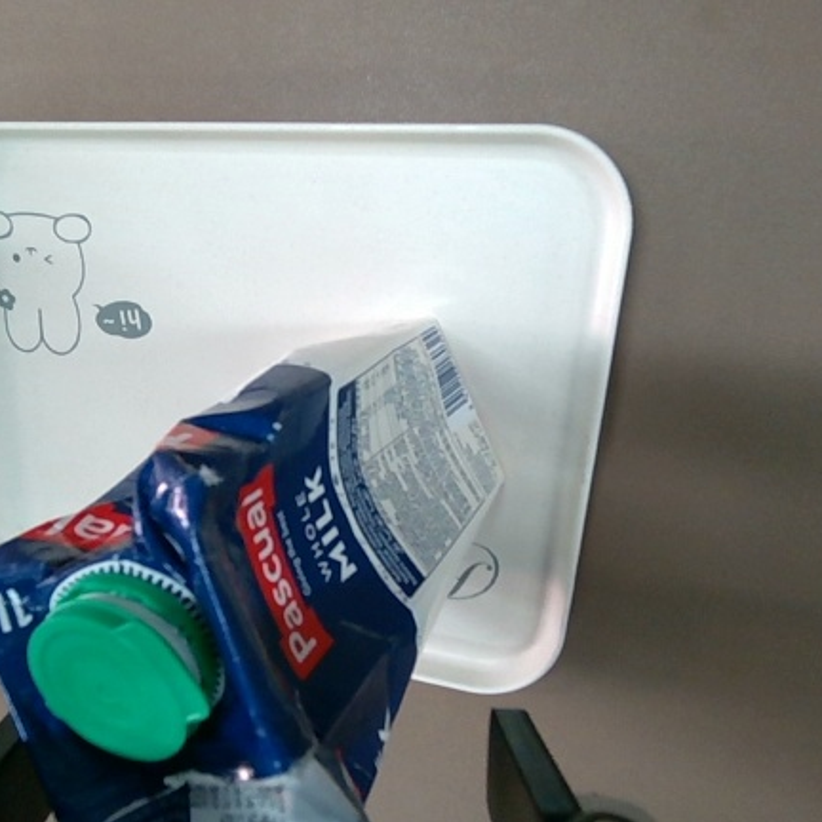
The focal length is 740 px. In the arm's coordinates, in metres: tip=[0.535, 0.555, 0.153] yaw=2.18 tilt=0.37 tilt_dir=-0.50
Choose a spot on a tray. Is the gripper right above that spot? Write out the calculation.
Tray: pixel (195, 252)
Going straight down, the gripper lands at: (279, 727)
Offset right in the picture ~ -0.098 m
Offset up in the picture ~ 0.101 m
Picture right, in the arm's axes = (cos(yaw), sin(yaw)) = (cos(2.18), sin(2.18)) = (-0.572, 0.820)
Picture up, in the arm's axes = (-sin(yaw), cos(yaw)) = (-0.820, -0.572)
Move = offset right * picture right + offset up * picture up = -0.098 * (-0.572, 0.820) + 0.101 * (-0.820, -0.572) = (-0.027, -0.138) m
Goal = tip + move = (0.535, 0.555) + (-0.027, -0.138) = (0.508, 0.417) m
Distance to move = sqrt((-0.027)**2 + (-0.138)**2) = 0.141 m
Lined up (within 0.02 m)? 0.141 >= 0.02, so no
